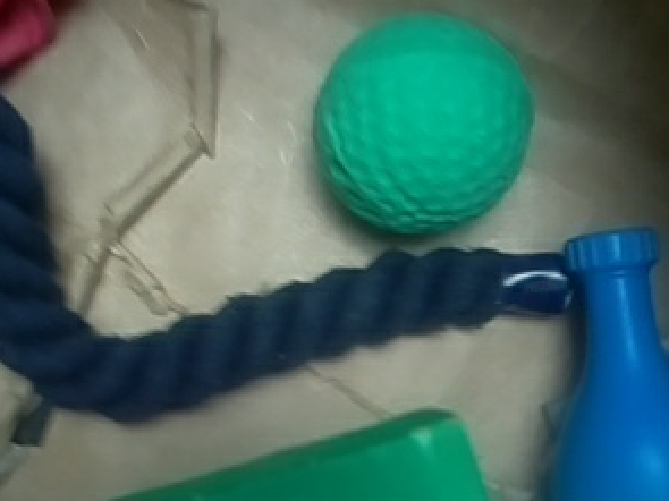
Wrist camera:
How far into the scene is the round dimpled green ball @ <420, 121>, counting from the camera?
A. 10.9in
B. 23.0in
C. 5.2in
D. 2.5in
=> C
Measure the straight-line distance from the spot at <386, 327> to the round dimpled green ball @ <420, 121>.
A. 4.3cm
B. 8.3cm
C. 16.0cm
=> A
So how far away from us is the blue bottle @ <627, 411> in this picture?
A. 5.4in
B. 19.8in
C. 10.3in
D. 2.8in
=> A
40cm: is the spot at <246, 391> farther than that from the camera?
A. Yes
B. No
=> B
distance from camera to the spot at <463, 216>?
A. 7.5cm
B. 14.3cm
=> B
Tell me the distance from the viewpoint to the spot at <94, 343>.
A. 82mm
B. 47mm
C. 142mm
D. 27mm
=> C
